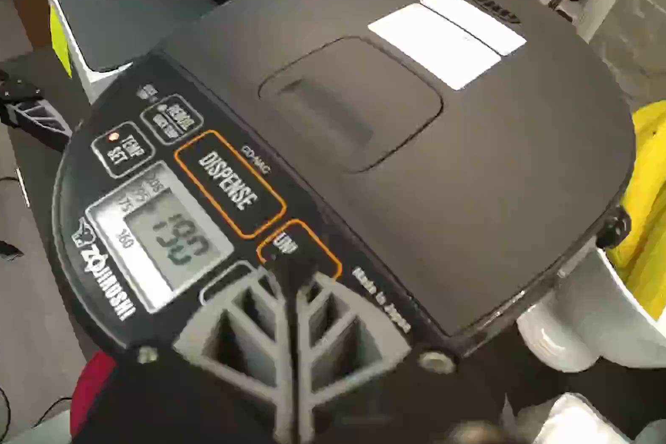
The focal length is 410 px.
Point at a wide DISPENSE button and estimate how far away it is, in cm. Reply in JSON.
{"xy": [225, 177], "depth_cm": 13.9}
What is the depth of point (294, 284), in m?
0.104
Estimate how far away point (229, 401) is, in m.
0.061
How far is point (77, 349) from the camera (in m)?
1.160
